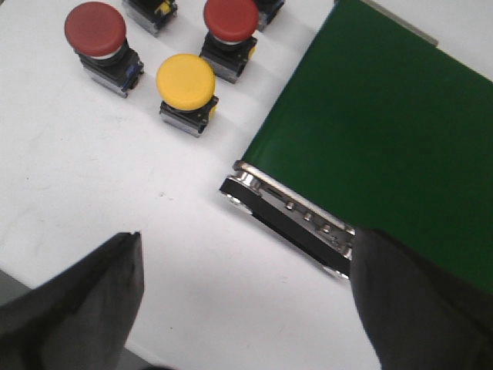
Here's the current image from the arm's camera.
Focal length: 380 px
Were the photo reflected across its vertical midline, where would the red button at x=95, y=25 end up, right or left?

right

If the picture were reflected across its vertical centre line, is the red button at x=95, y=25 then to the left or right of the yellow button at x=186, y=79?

right

